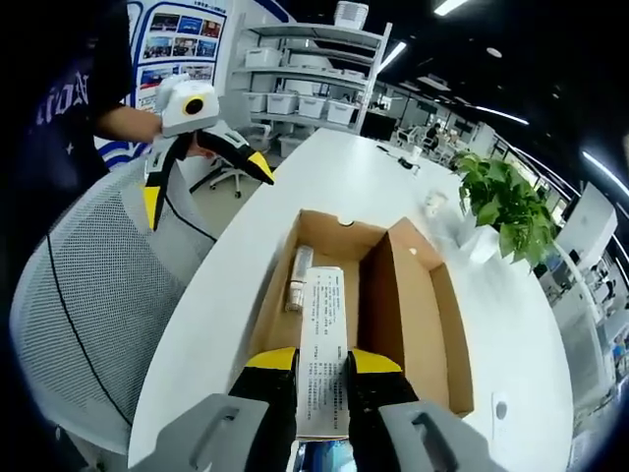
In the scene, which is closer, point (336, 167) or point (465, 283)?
point (465, 283)

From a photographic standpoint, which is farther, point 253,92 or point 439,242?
point 253,92

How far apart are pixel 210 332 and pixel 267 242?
0.20m

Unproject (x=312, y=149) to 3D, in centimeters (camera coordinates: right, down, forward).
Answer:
(-5.5, -46.9, 85.5)

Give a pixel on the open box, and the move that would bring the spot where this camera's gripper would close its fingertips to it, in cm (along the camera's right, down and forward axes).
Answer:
(413, 315), offset (10.6, 2.5, 12.0)

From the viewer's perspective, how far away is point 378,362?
0.300ft

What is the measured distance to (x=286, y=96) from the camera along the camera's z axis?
1646 mm

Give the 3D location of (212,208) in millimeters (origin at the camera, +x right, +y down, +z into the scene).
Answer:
(-987, -398, 1623)

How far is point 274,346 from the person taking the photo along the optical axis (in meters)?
0.25

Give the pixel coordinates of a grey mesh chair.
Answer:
(88, 324)

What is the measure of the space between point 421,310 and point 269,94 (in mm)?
2317

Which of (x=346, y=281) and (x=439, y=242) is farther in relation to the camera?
(x=439, y=242)

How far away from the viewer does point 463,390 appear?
0.21 meters

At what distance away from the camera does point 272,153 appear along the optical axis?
7.338ft

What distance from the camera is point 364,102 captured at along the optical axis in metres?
1.59

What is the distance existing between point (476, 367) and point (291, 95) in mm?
2366

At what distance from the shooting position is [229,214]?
1.61 m

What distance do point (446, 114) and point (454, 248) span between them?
265.65 inches

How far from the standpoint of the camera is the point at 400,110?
4.95 metres
